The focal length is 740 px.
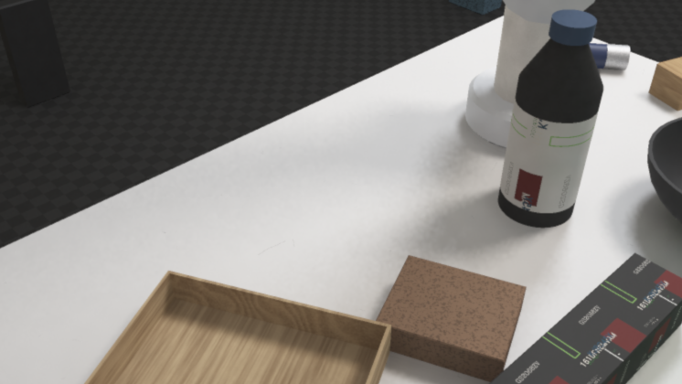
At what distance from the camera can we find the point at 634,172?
0.642 meters

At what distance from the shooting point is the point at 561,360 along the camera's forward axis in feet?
1.409

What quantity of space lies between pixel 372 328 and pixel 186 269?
6.12 inches

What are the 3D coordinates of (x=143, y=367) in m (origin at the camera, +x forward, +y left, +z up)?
(0.468, 0.125, -0.110)

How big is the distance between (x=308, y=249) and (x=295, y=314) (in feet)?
0.279

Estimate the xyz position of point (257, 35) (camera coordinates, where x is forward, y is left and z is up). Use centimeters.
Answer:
(223.4, 25.1, 47.0)

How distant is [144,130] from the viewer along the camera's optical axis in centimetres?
181.5

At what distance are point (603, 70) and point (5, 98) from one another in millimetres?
1628

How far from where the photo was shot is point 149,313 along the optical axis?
0.484m

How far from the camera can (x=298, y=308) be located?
1.576 ft

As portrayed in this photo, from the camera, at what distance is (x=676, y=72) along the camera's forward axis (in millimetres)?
716

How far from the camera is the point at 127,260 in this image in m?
0.551

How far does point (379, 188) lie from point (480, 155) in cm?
10.4

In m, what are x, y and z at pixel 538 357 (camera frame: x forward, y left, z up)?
(0.431, -0.115, -0.097)

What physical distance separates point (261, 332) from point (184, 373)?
0.057 m

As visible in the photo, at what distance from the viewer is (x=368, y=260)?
1.811 ft

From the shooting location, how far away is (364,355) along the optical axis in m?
0.476
